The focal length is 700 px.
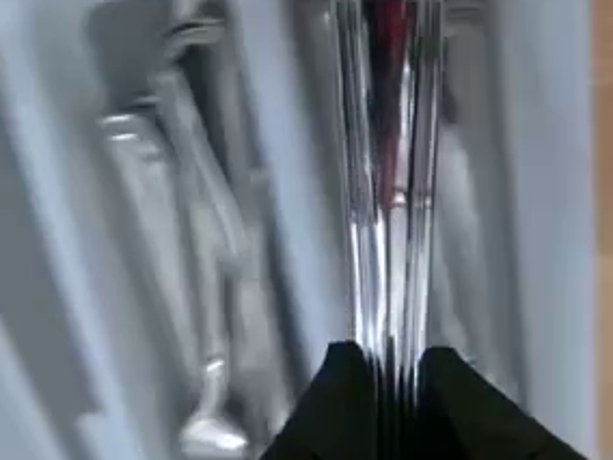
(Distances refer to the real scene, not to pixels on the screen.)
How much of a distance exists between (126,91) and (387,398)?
0.406ft

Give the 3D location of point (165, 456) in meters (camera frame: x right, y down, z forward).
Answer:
(-0.047, 0.075, 0.228)

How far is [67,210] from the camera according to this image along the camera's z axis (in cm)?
19.6

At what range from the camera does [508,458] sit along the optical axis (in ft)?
0.227

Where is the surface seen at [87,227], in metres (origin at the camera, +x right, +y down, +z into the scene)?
(-0.062, 0.000, 0.198)

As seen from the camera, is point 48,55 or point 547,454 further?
point 48,55

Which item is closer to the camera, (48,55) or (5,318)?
(48,55)

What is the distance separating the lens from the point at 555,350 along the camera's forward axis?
0.205m

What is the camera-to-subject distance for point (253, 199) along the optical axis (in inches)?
7.31

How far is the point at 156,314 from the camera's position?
20.8cm

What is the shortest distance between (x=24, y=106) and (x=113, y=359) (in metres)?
0.080

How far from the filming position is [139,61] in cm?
17.8

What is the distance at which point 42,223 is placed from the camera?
0.653 feet

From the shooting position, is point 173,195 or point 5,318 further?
point 5,318

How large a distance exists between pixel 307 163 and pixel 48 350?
106mm

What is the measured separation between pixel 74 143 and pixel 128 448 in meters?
0.105

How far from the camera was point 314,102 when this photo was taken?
0.175 meters

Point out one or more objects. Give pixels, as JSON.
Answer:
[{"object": "knife", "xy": [389, 122]}]
